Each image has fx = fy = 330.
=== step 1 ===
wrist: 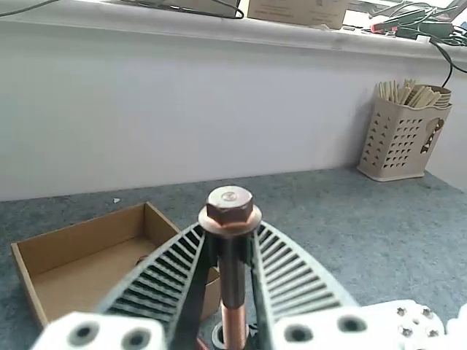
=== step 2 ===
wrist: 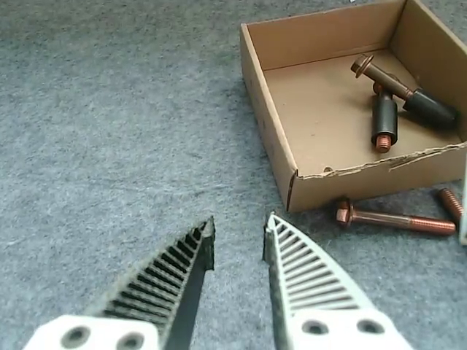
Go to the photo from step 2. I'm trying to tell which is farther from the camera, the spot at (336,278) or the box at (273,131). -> The box at (273,131) sits farther back.
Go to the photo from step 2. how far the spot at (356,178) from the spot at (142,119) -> Looks like 186 millimeters.
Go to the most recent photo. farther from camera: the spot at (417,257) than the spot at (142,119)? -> no
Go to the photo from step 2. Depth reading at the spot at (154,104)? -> The spot at (154,104) sits about 299 millimeters away.
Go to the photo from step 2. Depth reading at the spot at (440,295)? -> 191 millimeters.
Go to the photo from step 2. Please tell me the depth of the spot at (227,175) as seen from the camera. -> Depth: 249 millimeters.
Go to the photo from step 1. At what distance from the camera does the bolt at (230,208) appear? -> About 104 millimeters from the camera.
